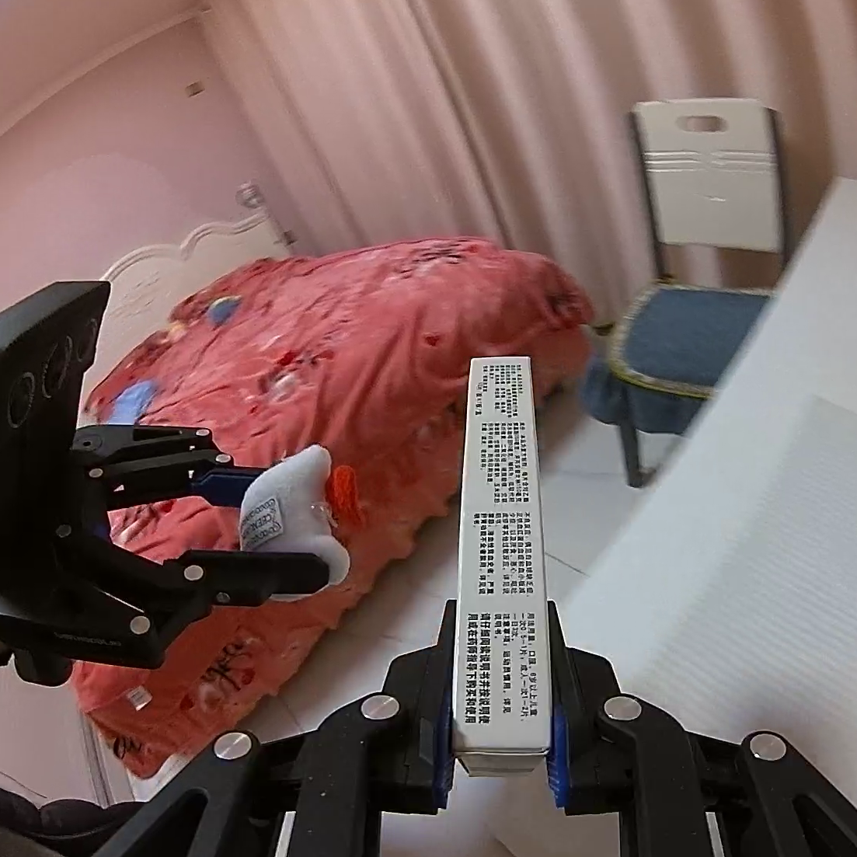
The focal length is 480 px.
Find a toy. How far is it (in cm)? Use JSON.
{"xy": [293, 515], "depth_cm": 16.9}
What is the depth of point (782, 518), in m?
0.289
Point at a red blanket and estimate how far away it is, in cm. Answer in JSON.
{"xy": [339, 406], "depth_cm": 101.4}
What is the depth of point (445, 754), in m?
0.073
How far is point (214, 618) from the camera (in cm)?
93.3
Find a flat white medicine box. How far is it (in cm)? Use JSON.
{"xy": [500, 531], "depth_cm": 10.7}
